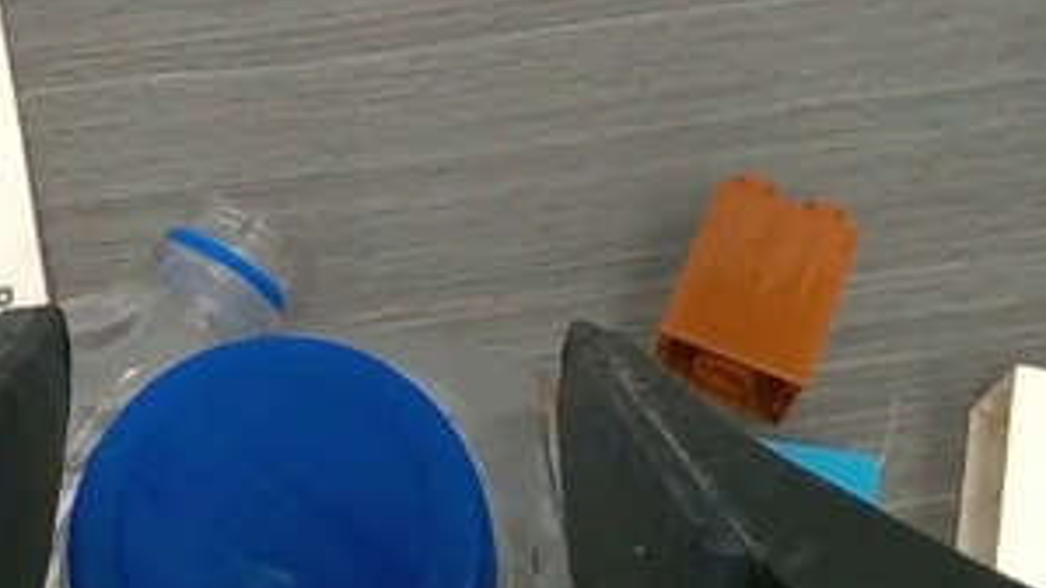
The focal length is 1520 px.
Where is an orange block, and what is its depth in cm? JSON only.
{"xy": [774, 250], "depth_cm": 31.9}
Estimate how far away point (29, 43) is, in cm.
39.1
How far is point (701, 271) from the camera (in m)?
0.318
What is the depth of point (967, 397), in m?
0.333
